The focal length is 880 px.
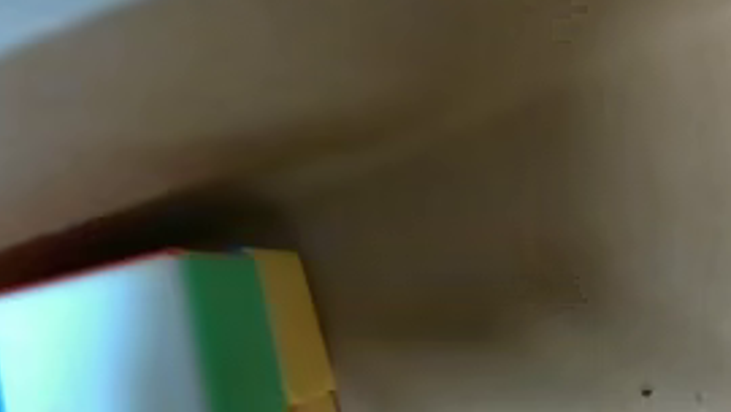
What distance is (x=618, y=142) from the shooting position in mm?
151

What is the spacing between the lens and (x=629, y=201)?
0.149 metres

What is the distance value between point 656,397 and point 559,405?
17 mm

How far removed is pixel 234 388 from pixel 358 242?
0.164 feet

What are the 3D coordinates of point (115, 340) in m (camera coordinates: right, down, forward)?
(-0.029, 0.016, 0.111)

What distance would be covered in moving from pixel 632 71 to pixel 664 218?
0.027 m

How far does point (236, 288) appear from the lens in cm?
12.0

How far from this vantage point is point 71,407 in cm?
11.1

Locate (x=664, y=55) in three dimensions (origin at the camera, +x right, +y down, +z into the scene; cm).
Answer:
(5.4, -2.7, 15.1)

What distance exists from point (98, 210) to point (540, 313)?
72 millimetres

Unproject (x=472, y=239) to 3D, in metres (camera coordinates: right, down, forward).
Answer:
(0.019, 0.006, 0.154)

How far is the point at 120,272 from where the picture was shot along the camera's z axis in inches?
4.41

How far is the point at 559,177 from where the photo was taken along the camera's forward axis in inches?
6.02

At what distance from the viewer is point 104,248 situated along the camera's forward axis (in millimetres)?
154

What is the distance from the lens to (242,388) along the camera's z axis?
0.114 meters

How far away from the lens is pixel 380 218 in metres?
0.158
